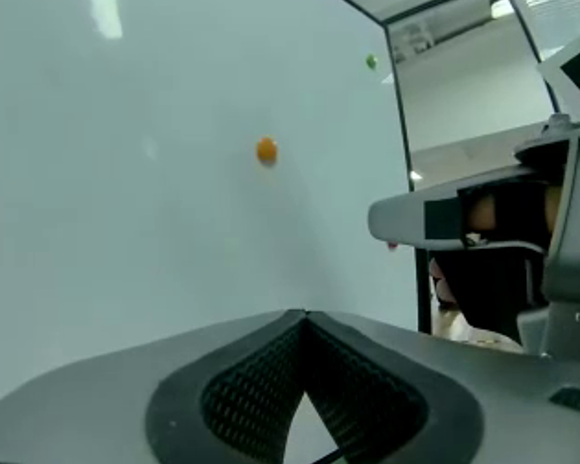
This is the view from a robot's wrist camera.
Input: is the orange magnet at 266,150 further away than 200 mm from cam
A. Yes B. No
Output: A.
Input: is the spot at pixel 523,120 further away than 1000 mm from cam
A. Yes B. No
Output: A.
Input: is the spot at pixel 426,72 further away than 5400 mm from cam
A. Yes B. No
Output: B.
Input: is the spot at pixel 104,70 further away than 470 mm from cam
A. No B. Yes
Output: A.
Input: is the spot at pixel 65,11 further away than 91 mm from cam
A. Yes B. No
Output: A.
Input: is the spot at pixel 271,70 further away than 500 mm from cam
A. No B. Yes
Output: A.
